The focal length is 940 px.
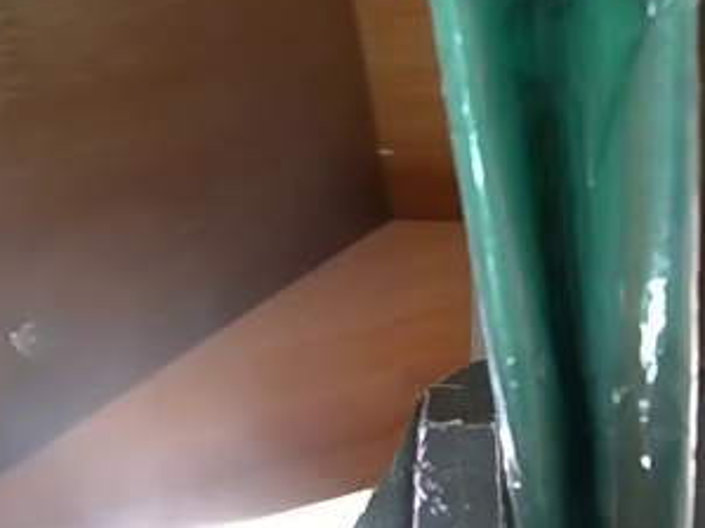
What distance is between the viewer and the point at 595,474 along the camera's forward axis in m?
0.060

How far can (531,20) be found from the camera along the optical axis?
63mm

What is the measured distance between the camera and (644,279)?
5.7 cm

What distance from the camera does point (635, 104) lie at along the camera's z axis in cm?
5.9

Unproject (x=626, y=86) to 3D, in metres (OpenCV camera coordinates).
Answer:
(0.018, -0.011, 0.059)

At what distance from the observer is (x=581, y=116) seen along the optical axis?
0.061m

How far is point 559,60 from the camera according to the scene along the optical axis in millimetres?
62

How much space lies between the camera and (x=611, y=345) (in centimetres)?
5.7

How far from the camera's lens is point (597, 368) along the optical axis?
58mm

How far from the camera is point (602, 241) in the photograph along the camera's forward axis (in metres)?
0.058

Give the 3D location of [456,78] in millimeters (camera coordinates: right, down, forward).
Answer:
(7, -13, 64)
